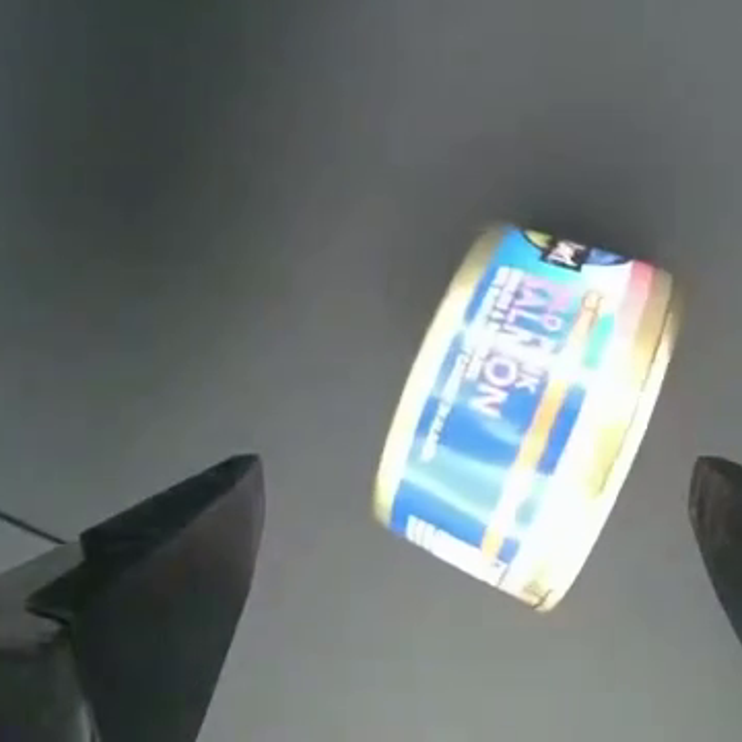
What would you say the width of the edge-standing can is (millimetres)? Digits only.

45

Let me know the length of the edge-standing can. (Unit: millimetres) Digits only.

72

Camera-to-edge-standing can range (millimetres)? Digits only.

125

